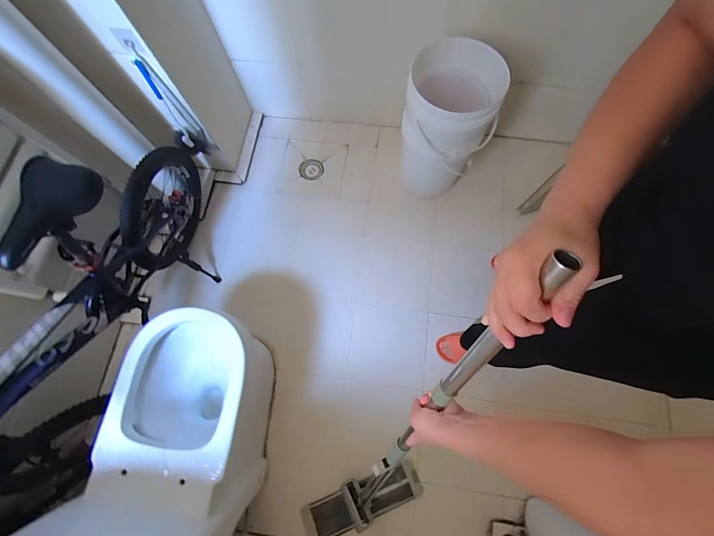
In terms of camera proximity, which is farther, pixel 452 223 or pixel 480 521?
pixel 452 223

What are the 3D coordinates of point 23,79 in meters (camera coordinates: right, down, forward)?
(-0.832, -0.468, 0.757)

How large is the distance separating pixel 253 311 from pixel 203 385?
334mm

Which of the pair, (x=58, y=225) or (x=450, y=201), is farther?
(x=450, y=201)

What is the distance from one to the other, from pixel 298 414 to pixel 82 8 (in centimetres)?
134.7

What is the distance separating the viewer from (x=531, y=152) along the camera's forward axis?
4.604ft

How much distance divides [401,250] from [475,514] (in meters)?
0.98

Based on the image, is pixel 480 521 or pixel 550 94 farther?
pixel 550 94

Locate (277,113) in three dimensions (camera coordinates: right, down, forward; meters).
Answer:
(-0.406, -0.787, 1.545)

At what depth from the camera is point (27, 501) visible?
2.977 feet

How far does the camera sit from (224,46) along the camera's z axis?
1.24 m

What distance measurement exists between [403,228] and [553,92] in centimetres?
83.7

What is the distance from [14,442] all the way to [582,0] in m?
2.29

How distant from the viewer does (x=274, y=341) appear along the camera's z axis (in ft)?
3.96

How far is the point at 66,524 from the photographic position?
657mm

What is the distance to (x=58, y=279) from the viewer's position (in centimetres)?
94.0

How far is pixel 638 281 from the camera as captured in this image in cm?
47.5

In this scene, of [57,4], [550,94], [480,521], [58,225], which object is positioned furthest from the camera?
[550,94]

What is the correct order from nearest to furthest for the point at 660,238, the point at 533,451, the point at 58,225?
the point at 533,451 → the point at 660,238 → the point at 58,225

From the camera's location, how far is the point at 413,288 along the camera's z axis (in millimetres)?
1268

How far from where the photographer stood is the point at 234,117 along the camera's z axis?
5.196ft

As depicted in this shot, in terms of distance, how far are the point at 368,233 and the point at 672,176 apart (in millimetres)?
1006

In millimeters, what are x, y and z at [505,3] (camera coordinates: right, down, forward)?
(506, -903, 1037)
